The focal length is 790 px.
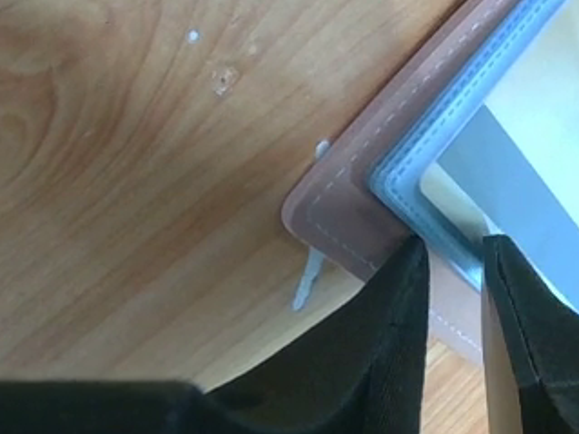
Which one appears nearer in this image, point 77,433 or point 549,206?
point 77,433

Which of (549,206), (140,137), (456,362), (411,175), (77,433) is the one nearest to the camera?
(77,433)

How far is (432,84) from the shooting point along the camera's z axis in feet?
0.427

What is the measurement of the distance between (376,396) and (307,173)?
59mm

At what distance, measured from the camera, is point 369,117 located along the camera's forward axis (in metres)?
0.129

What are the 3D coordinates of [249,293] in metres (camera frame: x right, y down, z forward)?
(-0.006, 0.013, 0.139)

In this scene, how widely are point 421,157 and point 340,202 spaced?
0.016 m

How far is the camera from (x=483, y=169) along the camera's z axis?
143 mm

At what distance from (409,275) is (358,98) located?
30 mm

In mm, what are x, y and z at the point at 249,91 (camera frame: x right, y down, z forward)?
(-5, -18, 117)

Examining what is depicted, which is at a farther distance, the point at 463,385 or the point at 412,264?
the point at 463,385

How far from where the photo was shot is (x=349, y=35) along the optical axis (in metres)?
0.120

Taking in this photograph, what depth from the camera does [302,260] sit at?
141 mm

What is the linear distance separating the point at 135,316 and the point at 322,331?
42 mm

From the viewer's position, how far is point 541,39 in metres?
0.133

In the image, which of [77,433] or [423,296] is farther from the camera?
[423,296]

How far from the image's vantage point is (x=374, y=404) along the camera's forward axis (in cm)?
7.5

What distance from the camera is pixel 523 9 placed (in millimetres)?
129

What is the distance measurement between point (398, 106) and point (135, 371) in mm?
60

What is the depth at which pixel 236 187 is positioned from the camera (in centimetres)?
12.5

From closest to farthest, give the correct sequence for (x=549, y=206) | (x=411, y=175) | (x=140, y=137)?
(x=140, y=137) → (x=411, y=175) → (x=549, y=206)

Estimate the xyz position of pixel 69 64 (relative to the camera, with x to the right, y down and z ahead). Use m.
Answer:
(-0.026, -0.019, 0.102)

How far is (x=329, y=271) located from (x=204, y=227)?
2.9cm
